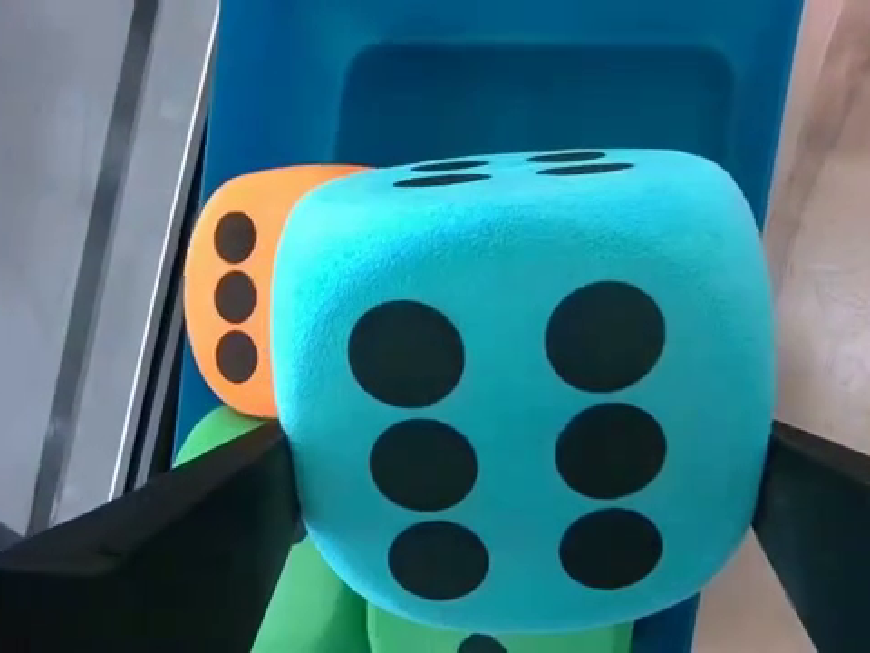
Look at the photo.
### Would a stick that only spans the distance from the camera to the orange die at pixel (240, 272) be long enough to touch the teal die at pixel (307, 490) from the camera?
yes

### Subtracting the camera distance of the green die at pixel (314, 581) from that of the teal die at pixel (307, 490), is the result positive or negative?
negative

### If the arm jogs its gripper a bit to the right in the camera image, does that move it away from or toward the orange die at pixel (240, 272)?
away from

